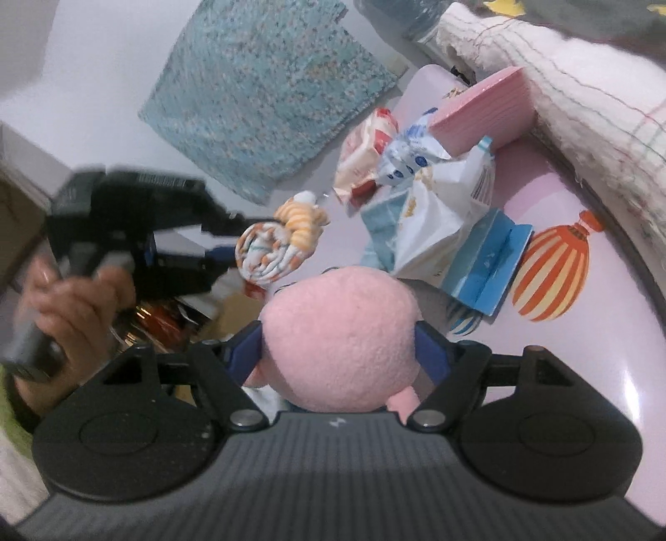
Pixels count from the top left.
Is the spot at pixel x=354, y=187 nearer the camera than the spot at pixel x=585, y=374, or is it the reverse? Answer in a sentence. From the camera's viewpoint, the closer of the spot at pixel x=354, y=187 and the spot at pixel x=585, y=374 is the spot at pixel x=585, y=374.
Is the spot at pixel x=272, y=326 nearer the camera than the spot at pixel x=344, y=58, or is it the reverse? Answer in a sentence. From the camera's viewpoint, the closer of the spot at pixel x=272, y=326 and the spot at pixel x=344, y=58 is the spot at pixel x=272, y=326.
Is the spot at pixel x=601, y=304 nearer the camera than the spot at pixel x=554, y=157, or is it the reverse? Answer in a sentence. From the camera's viewpoint, the closer of the spot at pixel x=601, y=304 and the spot at pixel x=554, y=157 is the spot at pixel x=601, y=304.
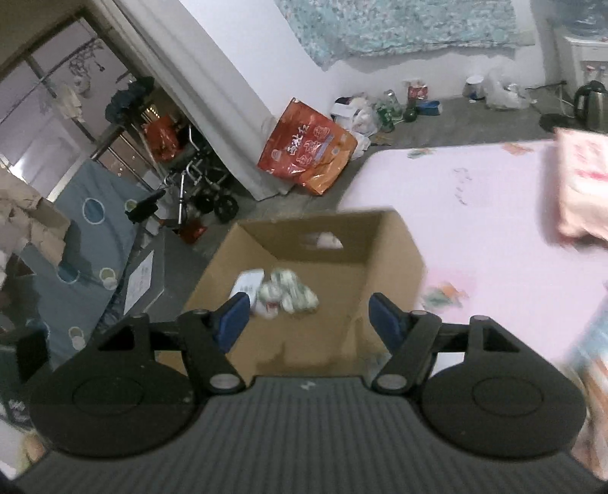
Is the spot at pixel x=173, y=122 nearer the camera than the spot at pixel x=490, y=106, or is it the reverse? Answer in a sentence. From the camera's viewpoint, the closer of the spot at pixel x=173, y=122 and the spot at pixel x=490, y=106 is the spot at pixel x=490, y=106.
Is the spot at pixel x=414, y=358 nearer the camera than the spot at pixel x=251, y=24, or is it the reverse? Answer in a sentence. From the camera's viewpoint, the closer of the spot at pixel x=414, y=358 and the spot at pixel x=251, y=24 is the spot at pixel x=414, y=358.
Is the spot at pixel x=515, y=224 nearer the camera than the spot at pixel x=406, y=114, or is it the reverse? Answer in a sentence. From the camera's viewpoint, the closer of the spot at pixel x=515, y=224 and the spot at pixel x=406, y=114 is the spot at pixel x=515, y=224.
